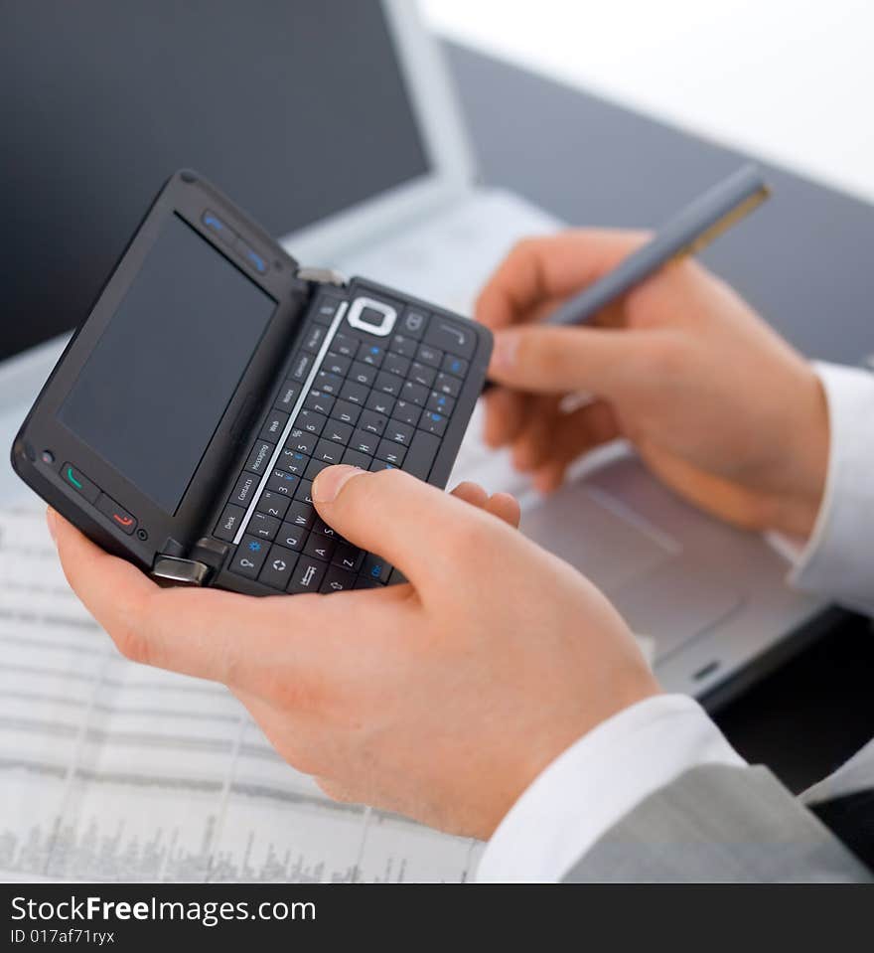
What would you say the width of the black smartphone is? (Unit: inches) 5.4 inches.
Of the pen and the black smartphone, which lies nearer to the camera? The black smartphone.
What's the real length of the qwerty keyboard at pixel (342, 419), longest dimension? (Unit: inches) 4.2 inches.
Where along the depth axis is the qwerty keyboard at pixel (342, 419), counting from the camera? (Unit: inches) 19.6 inches.
